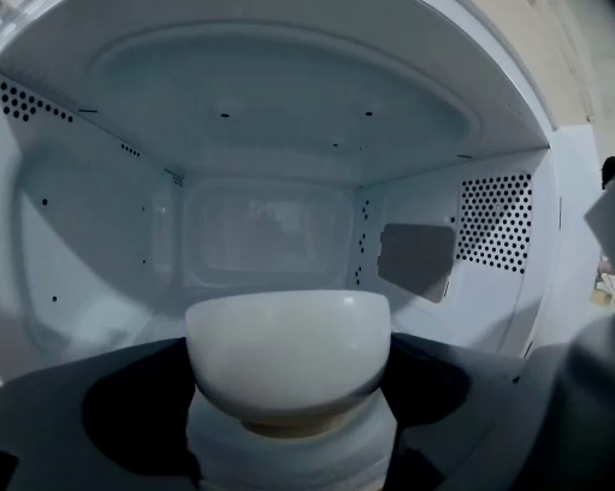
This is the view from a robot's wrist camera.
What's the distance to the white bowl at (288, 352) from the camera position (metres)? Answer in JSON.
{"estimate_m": 0.050}
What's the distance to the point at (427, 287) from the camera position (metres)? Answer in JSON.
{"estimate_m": 0.163}
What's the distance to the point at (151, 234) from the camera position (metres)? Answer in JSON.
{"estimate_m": 0.177}
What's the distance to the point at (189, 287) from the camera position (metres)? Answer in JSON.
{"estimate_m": 0.246}
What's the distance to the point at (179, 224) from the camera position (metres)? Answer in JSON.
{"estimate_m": 0.233}
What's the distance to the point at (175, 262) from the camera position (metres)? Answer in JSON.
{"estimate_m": 0.227}
